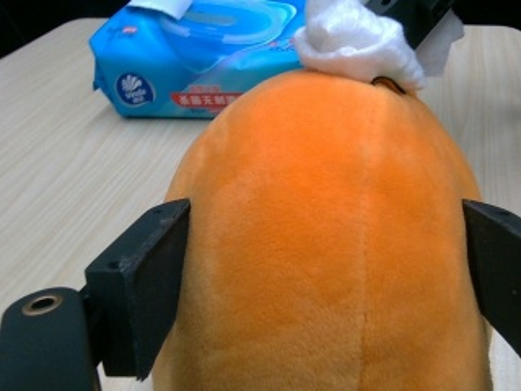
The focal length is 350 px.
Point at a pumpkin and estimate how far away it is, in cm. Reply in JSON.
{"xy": [324, 180], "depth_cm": 7.3}
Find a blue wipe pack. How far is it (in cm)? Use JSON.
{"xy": [176, 67], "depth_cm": 26.4}
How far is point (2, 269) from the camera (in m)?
0.212
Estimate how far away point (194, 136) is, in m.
0.289
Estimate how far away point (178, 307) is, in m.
0.079
